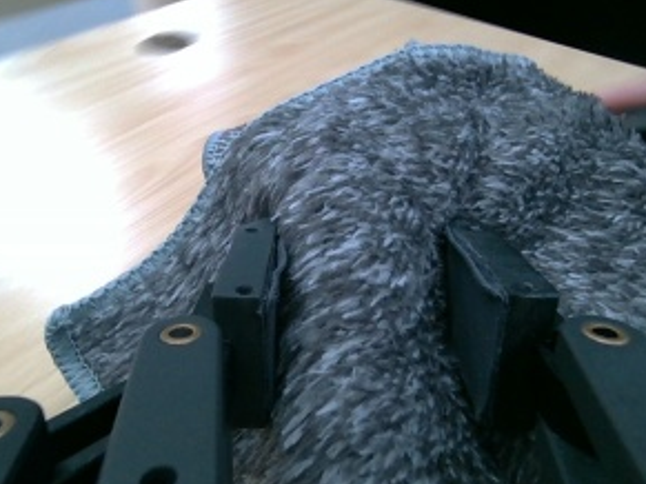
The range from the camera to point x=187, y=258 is 14 centimetres.
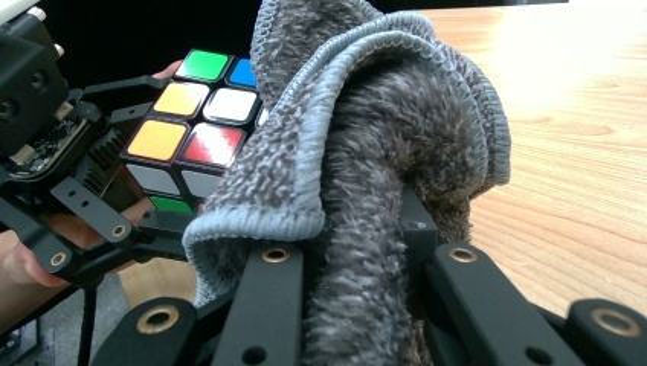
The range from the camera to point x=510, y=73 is 35 centimetres.
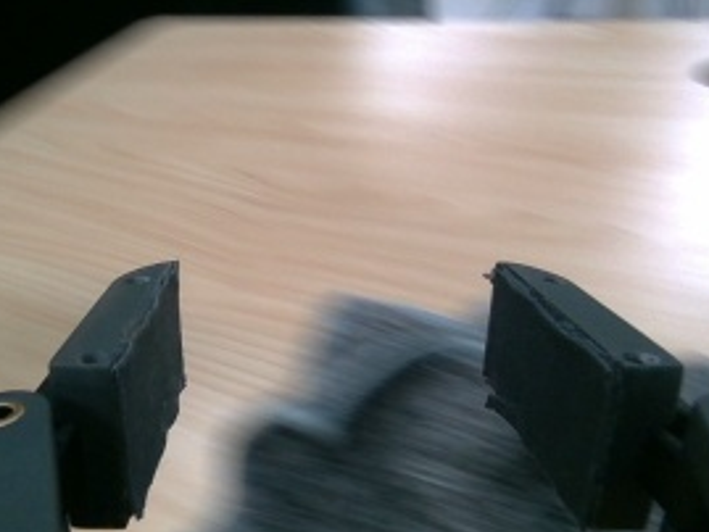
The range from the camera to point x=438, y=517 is 19 centimetres.
